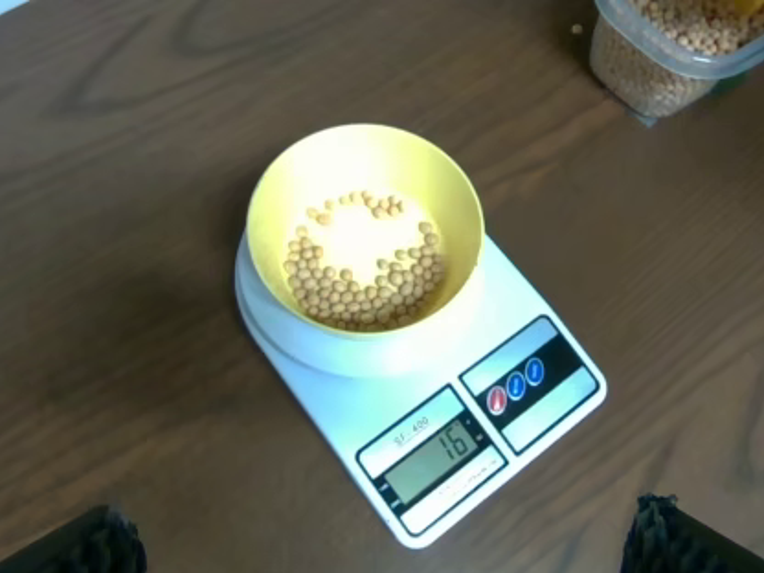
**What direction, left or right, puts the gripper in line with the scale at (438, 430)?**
right

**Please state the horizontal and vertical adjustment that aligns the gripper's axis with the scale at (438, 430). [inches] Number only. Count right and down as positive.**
(1.1, 4.8)

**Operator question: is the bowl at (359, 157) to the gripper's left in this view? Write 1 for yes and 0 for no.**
1

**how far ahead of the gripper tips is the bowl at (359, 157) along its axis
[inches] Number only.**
10.6

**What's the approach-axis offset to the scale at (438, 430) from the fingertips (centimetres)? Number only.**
20.3

